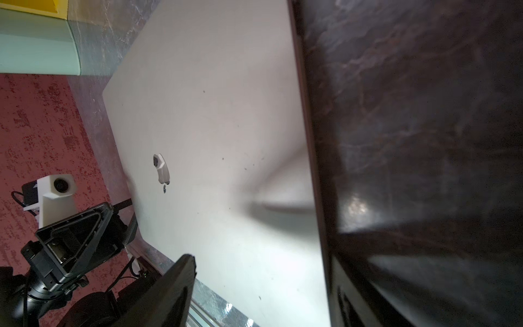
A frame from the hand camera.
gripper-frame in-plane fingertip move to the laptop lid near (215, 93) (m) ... left: 0.02 / up: 0.07
